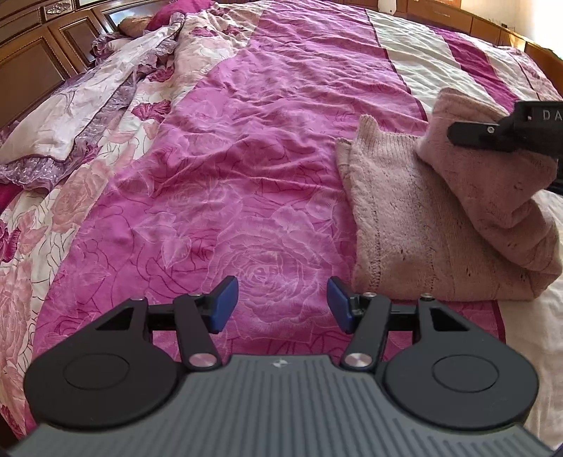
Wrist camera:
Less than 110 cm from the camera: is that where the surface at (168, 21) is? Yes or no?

Yes

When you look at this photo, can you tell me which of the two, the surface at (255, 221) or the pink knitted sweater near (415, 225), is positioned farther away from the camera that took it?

The surface at (255, 221)

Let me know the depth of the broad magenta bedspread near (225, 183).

27.9 cm

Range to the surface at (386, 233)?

18.9 cm

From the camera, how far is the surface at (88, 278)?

19.1 cm

